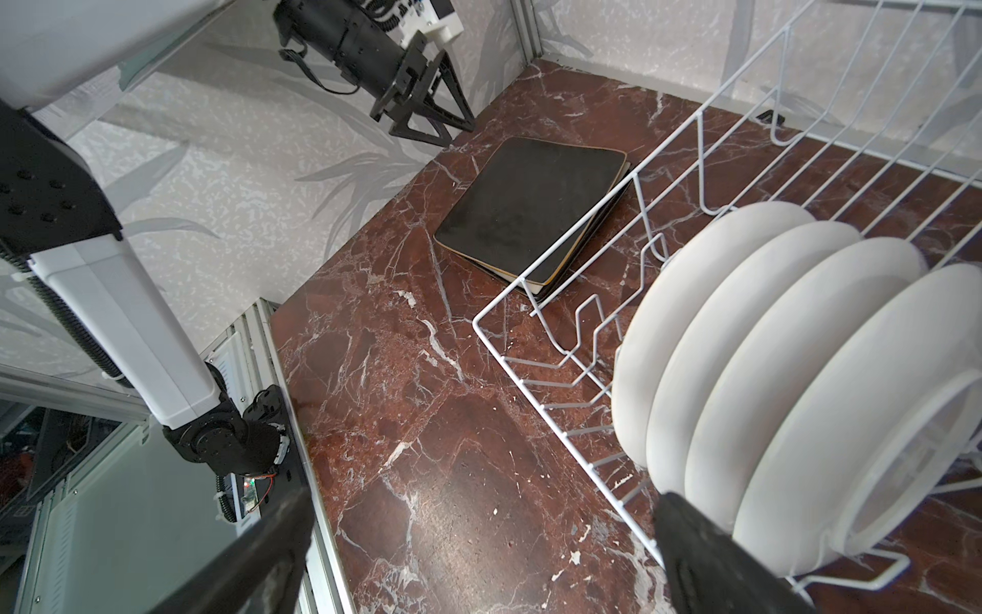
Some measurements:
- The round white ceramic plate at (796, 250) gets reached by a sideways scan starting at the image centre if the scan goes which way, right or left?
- Right
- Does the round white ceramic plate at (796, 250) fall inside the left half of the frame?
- No
